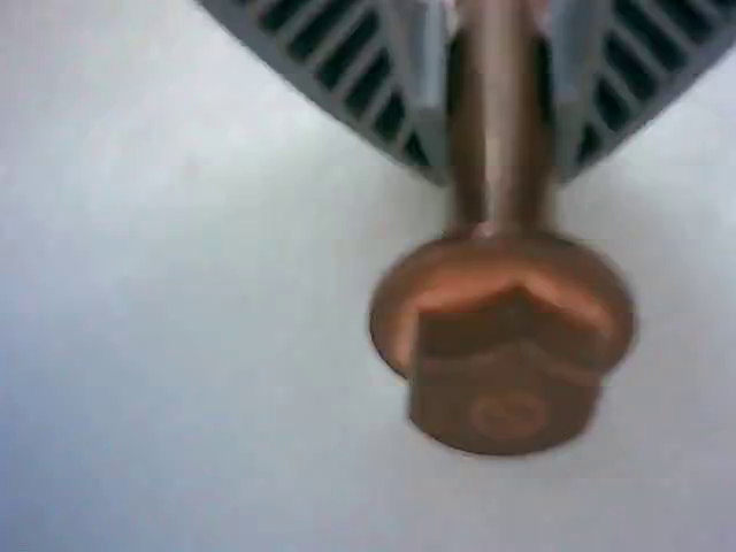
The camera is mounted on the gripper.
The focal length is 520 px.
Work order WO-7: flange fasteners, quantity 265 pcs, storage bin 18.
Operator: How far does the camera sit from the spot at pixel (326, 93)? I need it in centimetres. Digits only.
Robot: 7.4
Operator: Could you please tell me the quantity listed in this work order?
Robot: The quantity listed is 265 pcs.
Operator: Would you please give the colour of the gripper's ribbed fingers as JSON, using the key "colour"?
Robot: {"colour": "grey"}
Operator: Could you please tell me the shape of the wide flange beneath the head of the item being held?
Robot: Round, like a disc
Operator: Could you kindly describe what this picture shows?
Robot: A gripper with two ribbed fingers is holding a copper-coloured flanged bolt by its shank, head towards the camera, against a plain pale background.
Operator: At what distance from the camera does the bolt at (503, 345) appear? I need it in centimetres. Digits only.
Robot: 6.5
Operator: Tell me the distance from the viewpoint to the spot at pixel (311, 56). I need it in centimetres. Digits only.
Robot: 7.1
